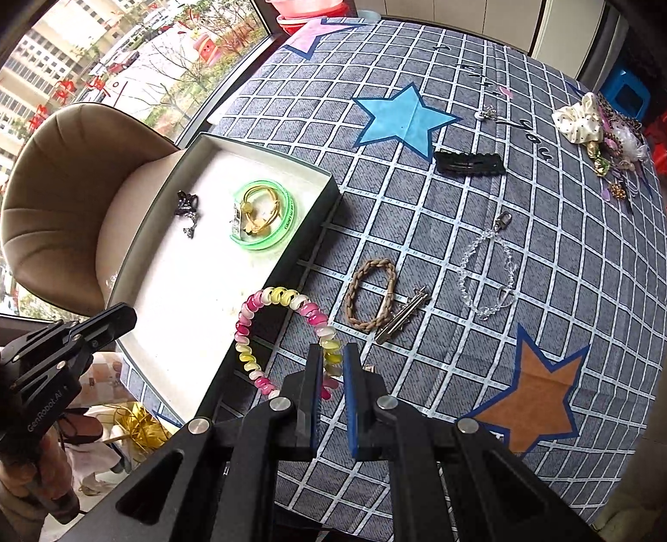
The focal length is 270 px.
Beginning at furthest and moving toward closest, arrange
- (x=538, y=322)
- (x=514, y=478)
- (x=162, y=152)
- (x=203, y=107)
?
(x=203, y=107), (x=162, y=152), (x=538, y=322), (x=514, y=478)

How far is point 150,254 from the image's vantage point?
11.86 inches

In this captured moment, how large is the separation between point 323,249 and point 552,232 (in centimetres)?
24.7

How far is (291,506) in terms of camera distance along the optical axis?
20.0 cm

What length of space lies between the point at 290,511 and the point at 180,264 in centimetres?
31.7

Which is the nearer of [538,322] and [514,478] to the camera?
[514,478]

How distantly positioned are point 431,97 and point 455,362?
1.017 feet

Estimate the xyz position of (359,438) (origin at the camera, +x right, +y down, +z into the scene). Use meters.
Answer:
(0.007, 0.045, 0.061)

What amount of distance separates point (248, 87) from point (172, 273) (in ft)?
1.018

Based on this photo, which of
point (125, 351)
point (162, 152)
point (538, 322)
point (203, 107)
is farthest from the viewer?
point (203, 107)

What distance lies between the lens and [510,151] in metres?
0.233

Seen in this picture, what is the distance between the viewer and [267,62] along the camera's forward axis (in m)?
0.350

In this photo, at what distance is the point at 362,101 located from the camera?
0.288 metres

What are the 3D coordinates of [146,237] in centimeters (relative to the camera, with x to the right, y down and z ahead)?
(-25.0, -4.9, 29.0)

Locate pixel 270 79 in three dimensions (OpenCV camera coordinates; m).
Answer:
(-0.098, -0.308, 0.334)

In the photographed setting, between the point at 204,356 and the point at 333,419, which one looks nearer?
the point at 333,419

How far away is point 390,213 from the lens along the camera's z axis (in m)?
0.248

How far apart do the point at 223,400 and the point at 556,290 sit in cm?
36.7

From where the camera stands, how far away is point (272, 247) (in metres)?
0.262

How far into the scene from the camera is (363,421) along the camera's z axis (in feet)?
0.222

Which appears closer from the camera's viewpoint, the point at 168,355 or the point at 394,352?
the point at 394,352

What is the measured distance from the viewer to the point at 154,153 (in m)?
0.528

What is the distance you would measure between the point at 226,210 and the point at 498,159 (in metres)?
0.312
